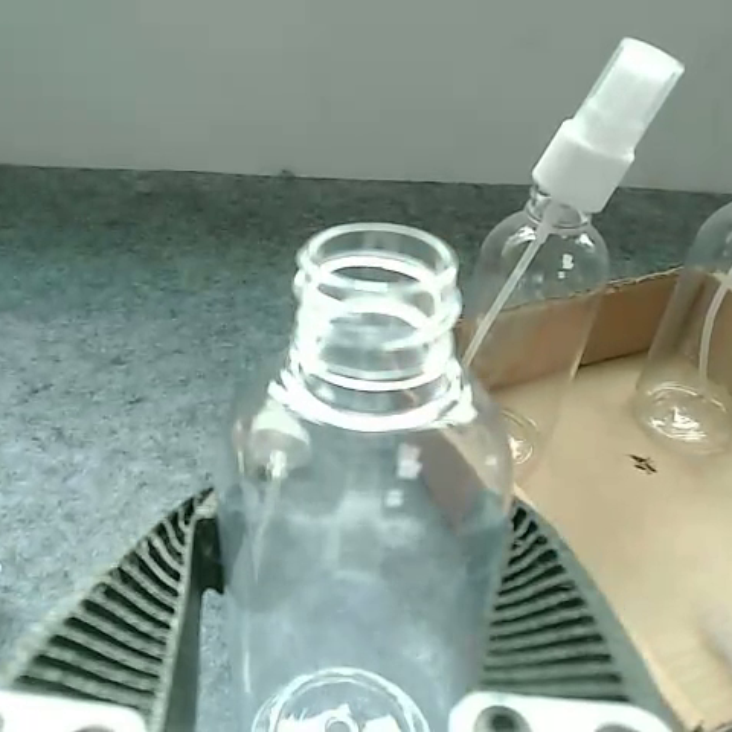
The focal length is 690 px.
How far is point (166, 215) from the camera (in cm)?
40.4
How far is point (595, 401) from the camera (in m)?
0.297
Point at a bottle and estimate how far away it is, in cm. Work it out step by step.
Pixel: (539, 281)
Endpoints: (494, 229), (607, 269)
Apparent size = √((607 − 494)² + (269 − 229)²) = 120 px
Actual size ≈ 3.7 cm
Depth = focal length × actual size ÷ apparent size = 690 × 3.7 ÷ 120 = 21.3 cm
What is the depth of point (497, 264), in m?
0.223
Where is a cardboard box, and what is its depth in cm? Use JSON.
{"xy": [683, 540], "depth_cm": 24.5}
